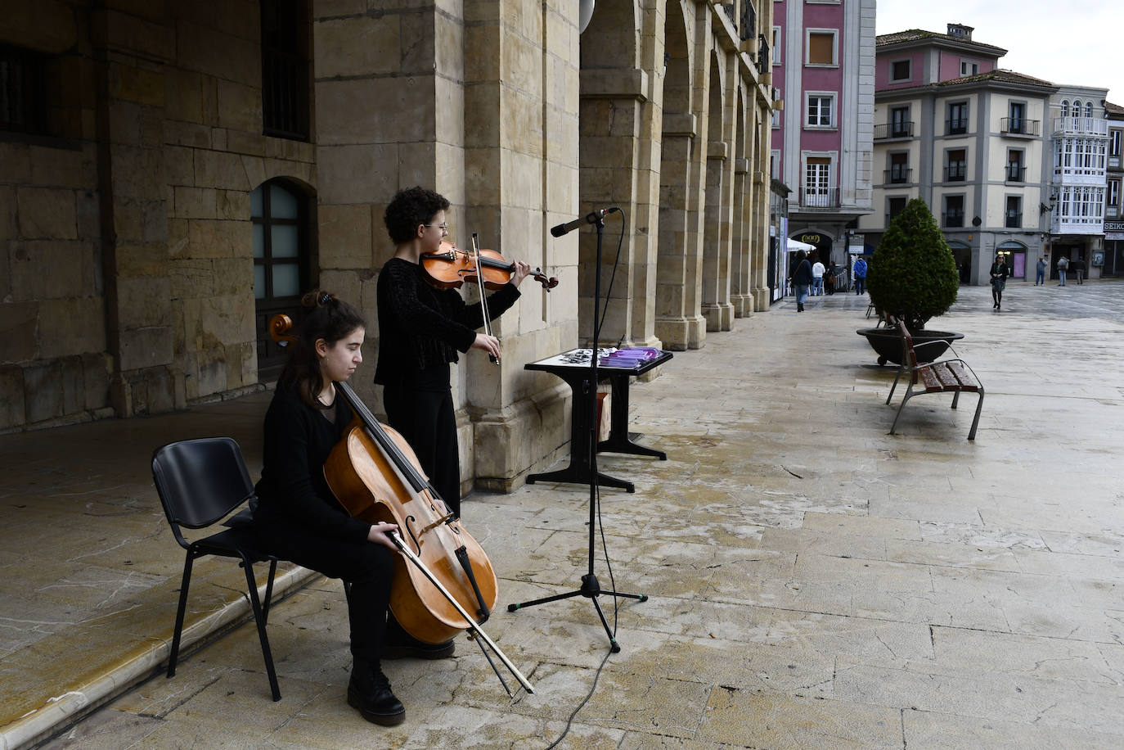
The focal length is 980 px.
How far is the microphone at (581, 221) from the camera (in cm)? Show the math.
Edge pixels: (550, 234), (619, 208)
Real size parallel to the image plane ~ 32.9 cm
Size in pixels = sqrt((619 - 550)**2 + (234 - 208)**2) = 74 px
Depth = focal length * real size / size in pixels = 980 * 32.9 / 74 = 435.7 cm
